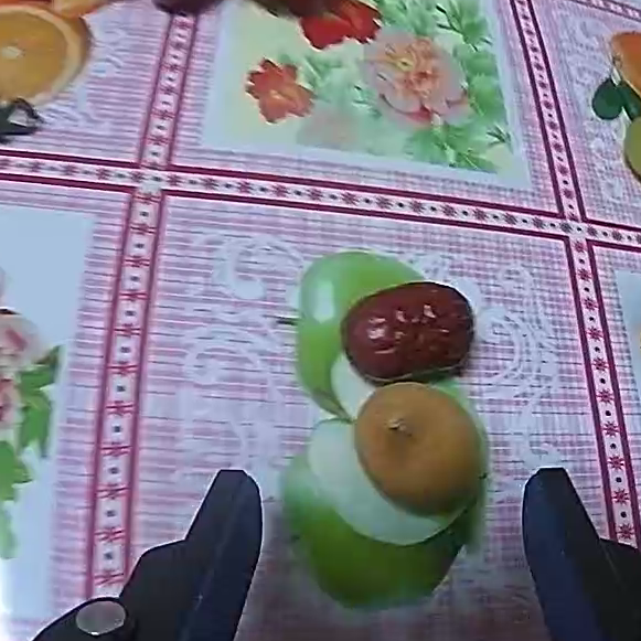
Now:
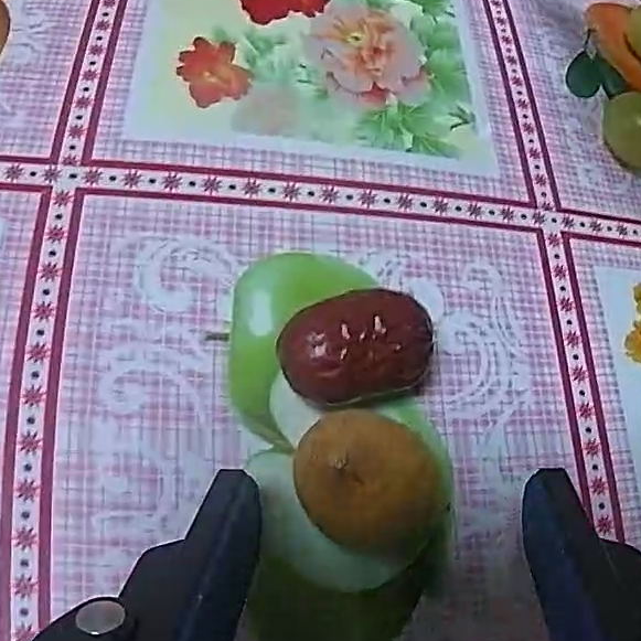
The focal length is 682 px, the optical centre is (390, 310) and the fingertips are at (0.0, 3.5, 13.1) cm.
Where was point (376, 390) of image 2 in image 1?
[426, 367]
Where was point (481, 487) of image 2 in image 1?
[513, 458]
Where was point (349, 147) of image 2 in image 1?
[399, 161]
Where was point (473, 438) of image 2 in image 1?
[507, 416]
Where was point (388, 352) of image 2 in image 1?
[437, 335]
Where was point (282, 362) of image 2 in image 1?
[344, 343]
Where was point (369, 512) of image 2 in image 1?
[416, 475]
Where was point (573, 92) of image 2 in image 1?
[598, 114]
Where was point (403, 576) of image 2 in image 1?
[444, 533]
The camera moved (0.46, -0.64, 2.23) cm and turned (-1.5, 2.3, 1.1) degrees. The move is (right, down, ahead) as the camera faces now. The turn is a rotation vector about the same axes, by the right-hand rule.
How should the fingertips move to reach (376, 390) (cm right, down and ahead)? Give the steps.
Same point in image 1: (426, 367)
Lens distortion: small
Without the rotation = (426, 367) rotated by (1.5, -2.3, -1.1) degrees = (399, 349)
Shift in y = 349 − 390 = -41 px
Pixels from centre = 349 − 310 = 39 px
Depth = (focal length × move down − pixels from centre × move ahead) ÷ shift = (682 × (-0.64) − 39 × 2.23) ÷ (-41) = (-436.48 − 86.97) ÷ (-41) = -523.45 ÷ (-41) = 12.8 cm
Right of the camera = (x − centre x) × depth ÷ focal length = (376 − 390) × 12.8 ÷ 682 = -0.3 cm
Down from the camera = (y − centre y) × depth ÷ focal length = (390 − 310) × 12.8 ÷ 682 = 1.5 cm
From the fingertips = (right, down, depth) − fingertips = (-0.3, 1.5, 12.8) − (0.0, 3.5, 13.1) = (-0.3, -2.0, -0.3) cm
Between the fingers? no
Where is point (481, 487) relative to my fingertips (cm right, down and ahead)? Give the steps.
Same point in image 1: (513, 458)
Lens distortion: small
Without the rotation = (513, 458) rotated by (1.5, -2.3, -1.1) degrees = (487, 436)
Shift in y = 436 − 487 = -51 px
Pixels from centre = 436 − 310 = 126 px
Depth = (focal length × move down − pixels from centre × move ahead) ÷ shift = (682 × (-0.64) − 126 × 2.23) ÷ (-51) = (-436.48 − 280.98) ÷ (-51) = -717.46 ÷ (-51) = 14.1 cm
Right of the camera = (x − centre x) × depth ÷ focal length = (481 − 390) × 14.1 ÷ 682 = 1.9 cm
Down from the camera = (y − centre y) × depth ÷ focal length = (487 − 310) × 14.1 ÷ 682 = 3.7 cm
From the fingertips = (right, down, depth) − fingertips = (1.9, 3.7, 14.1) − (0.0, 3.5, 13.1) = (1.9, 0.2, 1.0) cm
Between the fingers? maybe
